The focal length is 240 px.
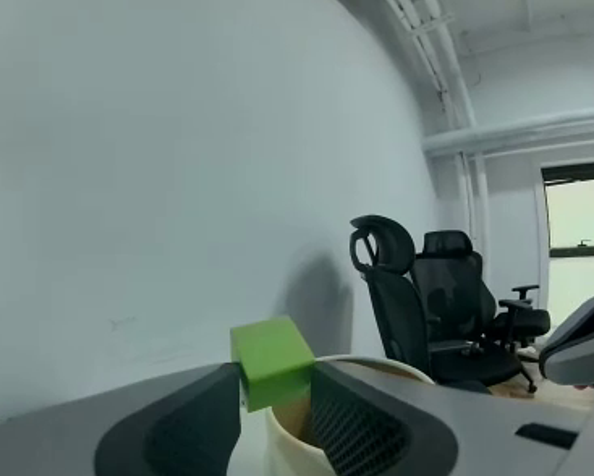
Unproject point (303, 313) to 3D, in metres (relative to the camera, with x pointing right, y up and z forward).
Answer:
(0.022, -0.243, 0.766)

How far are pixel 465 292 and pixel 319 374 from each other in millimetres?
1817

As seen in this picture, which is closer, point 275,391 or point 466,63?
point 275,391

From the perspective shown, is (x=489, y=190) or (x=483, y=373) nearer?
(x=483, y=373)

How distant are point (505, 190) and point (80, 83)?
10.960 feet

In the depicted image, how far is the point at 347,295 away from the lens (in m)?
0.977

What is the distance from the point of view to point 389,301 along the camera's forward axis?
607mm

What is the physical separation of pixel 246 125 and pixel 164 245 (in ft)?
1.311

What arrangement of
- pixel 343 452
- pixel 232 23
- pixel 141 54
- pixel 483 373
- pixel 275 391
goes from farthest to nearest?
1. pixel 483 373
2. pixel 232 23
3. pixel 141 54
4. pixel 275 391
5. pixel 343 452

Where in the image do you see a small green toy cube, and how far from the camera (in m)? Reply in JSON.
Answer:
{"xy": [271, 361], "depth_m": 0.103}

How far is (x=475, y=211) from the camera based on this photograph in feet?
7.987

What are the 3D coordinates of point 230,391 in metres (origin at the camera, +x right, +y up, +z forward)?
(-0.029, -0.069, 0.096)

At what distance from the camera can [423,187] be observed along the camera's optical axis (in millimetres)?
2147

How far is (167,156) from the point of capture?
1.534 feet

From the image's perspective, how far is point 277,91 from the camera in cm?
74.0

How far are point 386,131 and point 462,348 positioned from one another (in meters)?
1.316

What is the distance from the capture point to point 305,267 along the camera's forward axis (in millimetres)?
783

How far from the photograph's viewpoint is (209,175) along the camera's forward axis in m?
0.544
